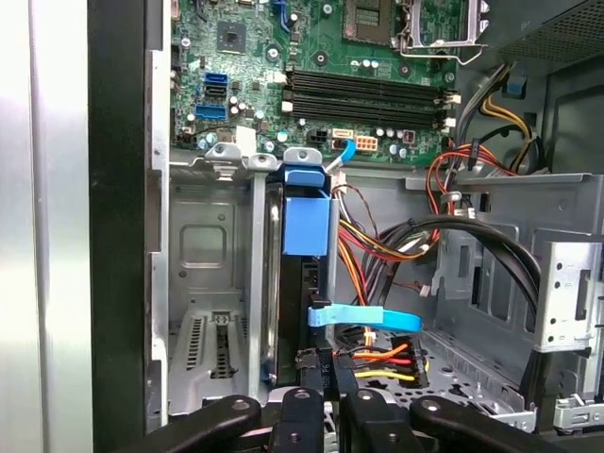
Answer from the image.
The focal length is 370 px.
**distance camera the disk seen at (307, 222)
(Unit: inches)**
6.7

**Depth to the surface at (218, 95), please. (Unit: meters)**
0.286

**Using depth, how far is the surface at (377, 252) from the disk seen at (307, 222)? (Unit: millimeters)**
126

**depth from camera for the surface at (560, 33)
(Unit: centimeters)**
26.8

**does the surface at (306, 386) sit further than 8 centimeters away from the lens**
Yes

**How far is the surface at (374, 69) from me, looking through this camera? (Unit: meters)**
0.314

